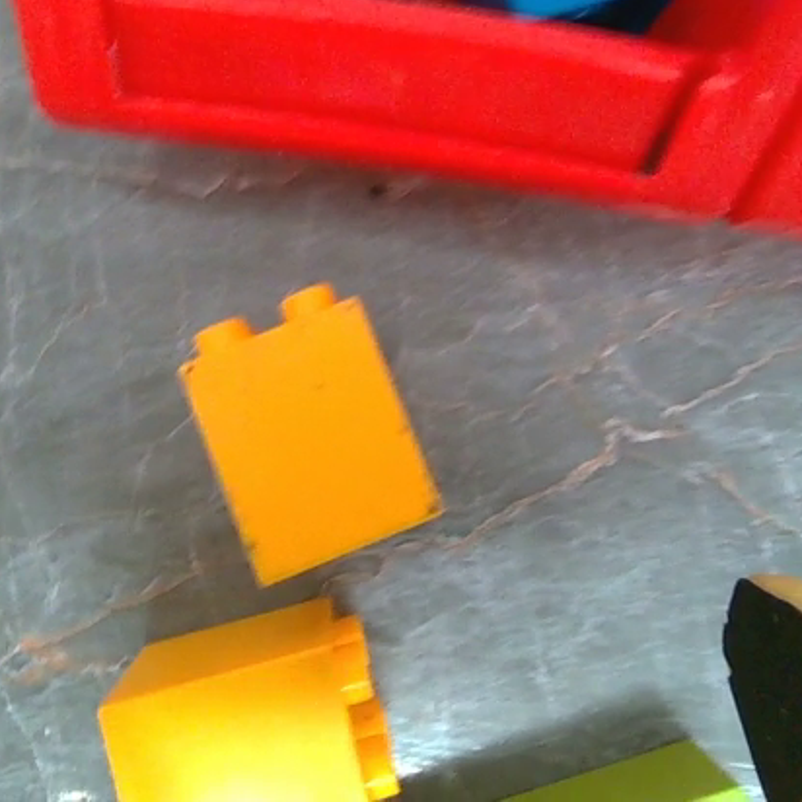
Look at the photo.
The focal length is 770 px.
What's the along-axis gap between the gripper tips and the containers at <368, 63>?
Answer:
5.7 centimetres
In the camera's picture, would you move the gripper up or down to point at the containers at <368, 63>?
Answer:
up
